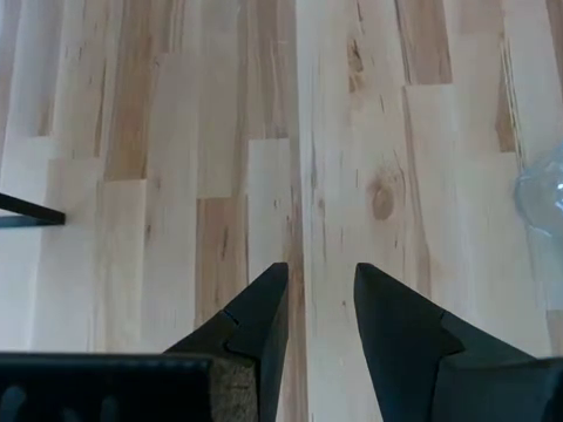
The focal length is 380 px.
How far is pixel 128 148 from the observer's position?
1.098ft

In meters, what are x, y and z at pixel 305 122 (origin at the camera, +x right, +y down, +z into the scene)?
(0.021, -0.076, 0.325)

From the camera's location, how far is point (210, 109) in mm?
335

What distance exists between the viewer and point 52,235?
326mm

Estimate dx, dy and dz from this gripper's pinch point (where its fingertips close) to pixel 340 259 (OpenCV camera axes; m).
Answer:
(0.034, 0.019, 0.191)

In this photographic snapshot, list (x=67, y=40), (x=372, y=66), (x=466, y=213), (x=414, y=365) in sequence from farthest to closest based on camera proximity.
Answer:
1. (x=67, y=40)
2. (x=372, y=66)
3. (x=466, y=213)
4. (x=414, y=365)

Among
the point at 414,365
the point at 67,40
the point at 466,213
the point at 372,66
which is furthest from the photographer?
the point at 67,40

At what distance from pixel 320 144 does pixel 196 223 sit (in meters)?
0.12

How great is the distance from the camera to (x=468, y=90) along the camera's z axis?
0.32 meters

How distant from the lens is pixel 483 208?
297mm

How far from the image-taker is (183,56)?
347 millimetres

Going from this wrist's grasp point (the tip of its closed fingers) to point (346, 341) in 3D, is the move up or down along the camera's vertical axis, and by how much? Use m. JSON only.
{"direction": "down", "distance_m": 0.080}

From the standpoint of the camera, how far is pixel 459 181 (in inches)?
11.94

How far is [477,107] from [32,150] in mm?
390

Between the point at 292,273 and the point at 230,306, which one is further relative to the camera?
the point at 292,273

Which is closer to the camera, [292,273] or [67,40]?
[292,273]

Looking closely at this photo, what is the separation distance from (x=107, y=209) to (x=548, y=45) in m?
0.40

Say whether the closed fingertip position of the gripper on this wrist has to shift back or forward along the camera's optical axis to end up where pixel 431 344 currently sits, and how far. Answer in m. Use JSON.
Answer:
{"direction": "back", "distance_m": 0.047}

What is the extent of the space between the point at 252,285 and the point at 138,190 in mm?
267

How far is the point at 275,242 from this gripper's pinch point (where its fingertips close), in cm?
19.9

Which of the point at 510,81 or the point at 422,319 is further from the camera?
the point at 510,81

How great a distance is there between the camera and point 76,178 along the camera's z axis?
0.33 metres

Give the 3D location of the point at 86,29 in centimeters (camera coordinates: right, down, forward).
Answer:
(-18.4, -17.1, 36.2)

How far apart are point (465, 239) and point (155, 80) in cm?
29.8

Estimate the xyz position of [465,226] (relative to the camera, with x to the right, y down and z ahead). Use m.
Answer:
(0.146, 0.013, 0.296)

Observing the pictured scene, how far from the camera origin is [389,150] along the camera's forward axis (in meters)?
0.31

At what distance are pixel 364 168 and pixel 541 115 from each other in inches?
6.07
